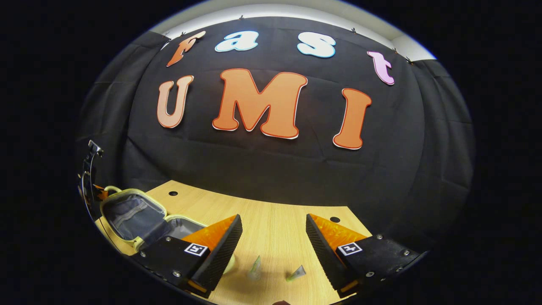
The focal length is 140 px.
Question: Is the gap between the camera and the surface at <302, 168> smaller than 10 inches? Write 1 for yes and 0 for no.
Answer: 0

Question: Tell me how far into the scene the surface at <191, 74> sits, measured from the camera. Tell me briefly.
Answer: 17.9 inches from the camera.

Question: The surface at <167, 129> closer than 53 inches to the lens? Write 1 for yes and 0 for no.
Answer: 1

